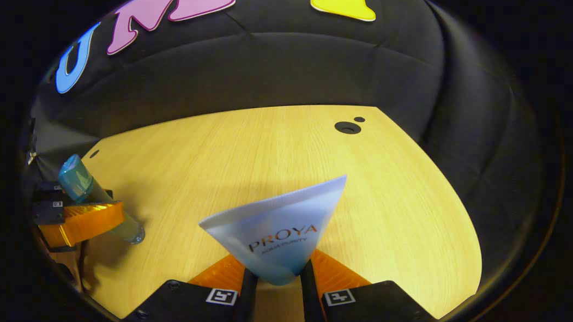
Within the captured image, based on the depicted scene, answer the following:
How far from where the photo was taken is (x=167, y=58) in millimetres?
267

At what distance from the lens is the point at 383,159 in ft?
0.858

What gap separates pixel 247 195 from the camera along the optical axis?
0.209m

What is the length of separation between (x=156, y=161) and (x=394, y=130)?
516 mm

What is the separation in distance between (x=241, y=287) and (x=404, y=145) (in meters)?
0.366

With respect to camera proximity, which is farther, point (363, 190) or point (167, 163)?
point (167, 163)

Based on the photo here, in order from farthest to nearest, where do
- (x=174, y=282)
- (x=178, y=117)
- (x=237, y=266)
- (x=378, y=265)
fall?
(x=178, y=117) > (x=378, y=265) > (x=237, y=266) > (x=174, y=282)

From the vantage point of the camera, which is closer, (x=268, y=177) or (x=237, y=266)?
(x=237, y=266)

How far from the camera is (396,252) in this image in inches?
5.25

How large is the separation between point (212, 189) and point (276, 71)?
0.320 metres

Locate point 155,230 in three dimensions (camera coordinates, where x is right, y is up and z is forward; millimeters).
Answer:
(-163, -97, 155)

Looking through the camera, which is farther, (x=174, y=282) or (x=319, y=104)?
(x=319, y=104)

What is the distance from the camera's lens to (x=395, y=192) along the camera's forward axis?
0.201 metres

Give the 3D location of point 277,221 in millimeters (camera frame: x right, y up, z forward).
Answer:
(-4, -30, 72)

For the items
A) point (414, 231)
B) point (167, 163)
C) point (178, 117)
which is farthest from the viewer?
point (178, 117)

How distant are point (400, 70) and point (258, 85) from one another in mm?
390

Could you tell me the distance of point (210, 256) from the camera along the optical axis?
0.139 metres

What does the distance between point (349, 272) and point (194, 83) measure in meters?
0.476

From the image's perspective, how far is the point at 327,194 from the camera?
76mm

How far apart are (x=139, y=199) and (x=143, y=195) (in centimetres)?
1.2

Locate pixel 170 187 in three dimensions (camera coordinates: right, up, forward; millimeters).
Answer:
(-174, -42, 219)

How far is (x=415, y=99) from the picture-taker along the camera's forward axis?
1.327 feet

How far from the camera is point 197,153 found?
0.944 ft
